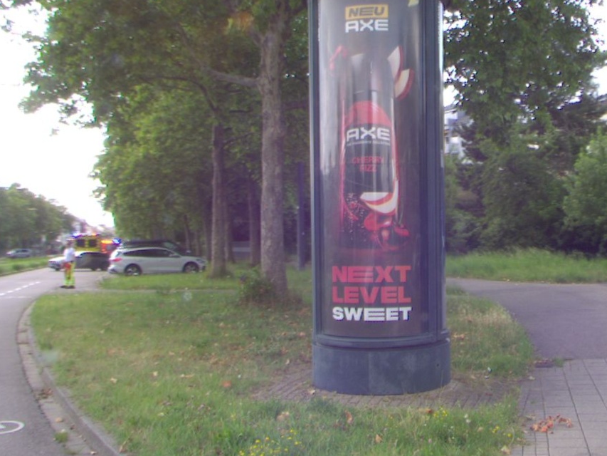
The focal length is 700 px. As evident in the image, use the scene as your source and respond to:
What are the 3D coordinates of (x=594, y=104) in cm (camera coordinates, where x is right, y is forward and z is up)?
(1872, 4320, 768)

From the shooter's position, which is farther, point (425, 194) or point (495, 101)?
point (495, 101)

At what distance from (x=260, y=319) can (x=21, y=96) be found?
39.0ft

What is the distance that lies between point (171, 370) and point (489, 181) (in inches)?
1147

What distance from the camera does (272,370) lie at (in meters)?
8.51

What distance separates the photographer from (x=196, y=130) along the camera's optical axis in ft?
113

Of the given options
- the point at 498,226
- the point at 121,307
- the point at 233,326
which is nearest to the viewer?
the point at 233,326

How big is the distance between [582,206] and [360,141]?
950 inches

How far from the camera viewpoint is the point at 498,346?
10.0 m

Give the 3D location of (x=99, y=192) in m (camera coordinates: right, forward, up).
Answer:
(-16.07, 59.03, 2.68)

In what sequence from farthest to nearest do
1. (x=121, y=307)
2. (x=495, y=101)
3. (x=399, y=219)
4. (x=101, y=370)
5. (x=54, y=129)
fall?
(x=54, y=129) → (x=121, y=307) → (x=495, y=101) → (x=101, y=370) → (x=399, y=219)

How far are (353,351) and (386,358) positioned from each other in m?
0.35

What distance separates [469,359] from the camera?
9091 millimetres

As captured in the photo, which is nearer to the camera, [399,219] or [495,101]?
[399,219]

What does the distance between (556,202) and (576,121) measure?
11.4m

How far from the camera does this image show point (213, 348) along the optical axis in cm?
963

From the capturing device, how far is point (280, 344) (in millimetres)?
9778

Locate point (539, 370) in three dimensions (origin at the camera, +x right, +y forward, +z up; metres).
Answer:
(3.08, 8.76, -1.79)

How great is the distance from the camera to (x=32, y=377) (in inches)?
353

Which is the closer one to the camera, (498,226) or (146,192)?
(498,226)

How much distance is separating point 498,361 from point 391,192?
3.12m

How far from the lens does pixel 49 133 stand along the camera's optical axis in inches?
843

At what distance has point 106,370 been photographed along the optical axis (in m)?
8.24
